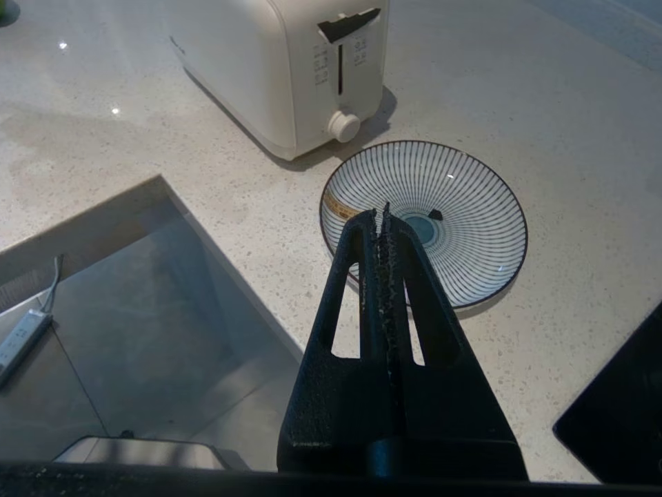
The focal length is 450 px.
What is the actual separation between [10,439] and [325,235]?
1.15 metres

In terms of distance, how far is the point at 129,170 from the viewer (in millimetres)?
441

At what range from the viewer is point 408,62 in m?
0.56

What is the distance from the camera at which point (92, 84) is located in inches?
19.89

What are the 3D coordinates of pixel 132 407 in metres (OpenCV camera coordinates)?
(-0.503, 0.404, 1.130)

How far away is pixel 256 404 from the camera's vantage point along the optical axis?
1.15m

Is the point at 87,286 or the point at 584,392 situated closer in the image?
the point at 584,392

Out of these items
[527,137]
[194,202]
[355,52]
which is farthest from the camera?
[527,137]

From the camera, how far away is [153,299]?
1.29 m

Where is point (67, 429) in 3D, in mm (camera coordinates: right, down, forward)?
(-647, 446, 1094)

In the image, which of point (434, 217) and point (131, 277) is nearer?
point (434, 217)

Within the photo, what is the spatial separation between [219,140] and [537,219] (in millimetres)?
333

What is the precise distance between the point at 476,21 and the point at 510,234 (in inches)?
14.99

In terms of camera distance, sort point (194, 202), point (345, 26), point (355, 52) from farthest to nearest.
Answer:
point (194, 202), point (355, 52), point (345, 26)

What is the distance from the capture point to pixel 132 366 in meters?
1.19

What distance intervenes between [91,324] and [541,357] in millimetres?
1220

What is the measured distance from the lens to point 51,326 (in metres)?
1.23

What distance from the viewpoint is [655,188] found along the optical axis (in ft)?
1.54

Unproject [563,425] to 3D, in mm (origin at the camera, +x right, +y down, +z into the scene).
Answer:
(171, 130, 324)

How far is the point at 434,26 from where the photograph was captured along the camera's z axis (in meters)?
0.61

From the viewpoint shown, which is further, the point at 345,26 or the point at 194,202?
the point at 194,202

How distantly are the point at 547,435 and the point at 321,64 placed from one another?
33.6 centimetres

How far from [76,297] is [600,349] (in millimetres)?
1325
